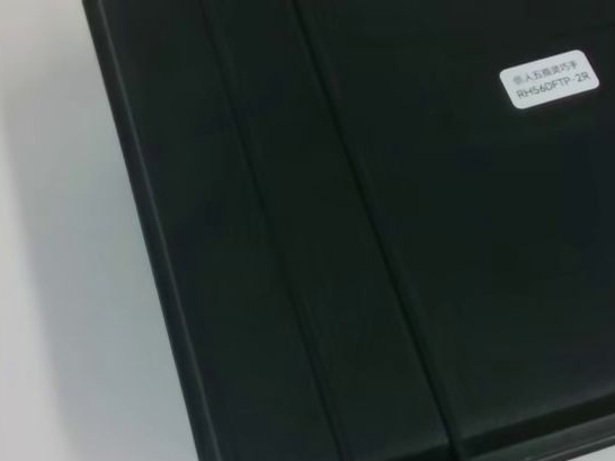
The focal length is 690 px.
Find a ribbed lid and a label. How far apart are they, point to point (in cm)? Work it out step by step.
Ribbed lid: pixel (389, 283), depth ≈ 19.6 cm
Label: pixel (549, 85), depth ≈ 21.4 cm
Gap across the image ≈ 8.0 cm
Depth gap = 21.4 - 19.6 = 1.8 cm
Total distance = sqrt(gap across the image^2 + depth gap^2) = sqrt(8.0^2 + 1.8^2) = 8.2 cm
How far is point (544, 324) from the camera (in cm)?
19.1
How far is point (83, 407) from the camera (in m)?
0.294
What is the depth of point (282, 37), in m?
0.224
